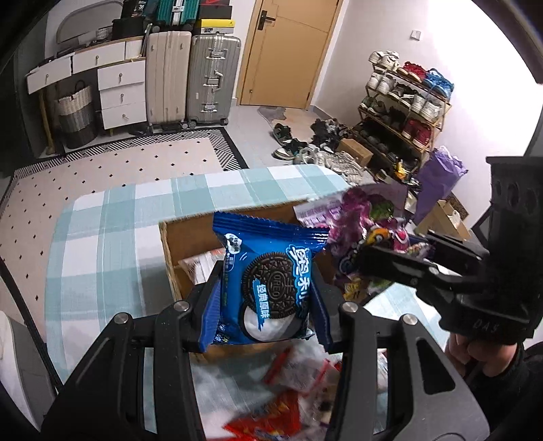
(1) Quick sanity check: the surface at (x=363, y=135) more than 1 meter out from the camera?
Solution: yes
